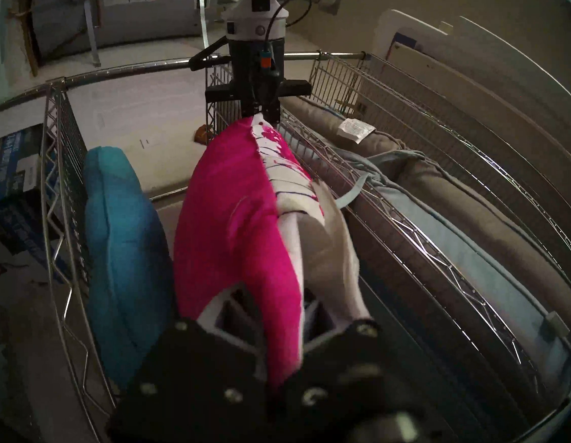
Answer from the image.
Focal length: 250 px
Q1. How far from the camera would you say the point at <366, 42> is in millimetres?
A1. approximately 2006 mm

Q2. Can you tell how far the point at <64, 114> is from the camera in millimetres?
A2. approximately 373 mm

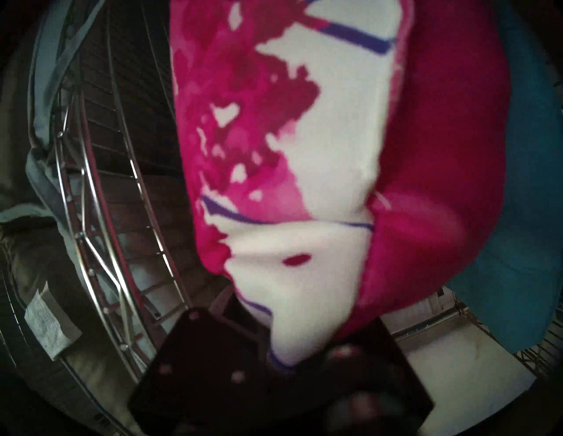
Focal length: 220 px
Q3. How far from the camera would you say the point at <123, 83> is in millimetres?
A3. approximately 170 mm

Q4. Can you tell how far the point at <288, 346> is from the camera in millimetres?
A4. approximately 63 mm

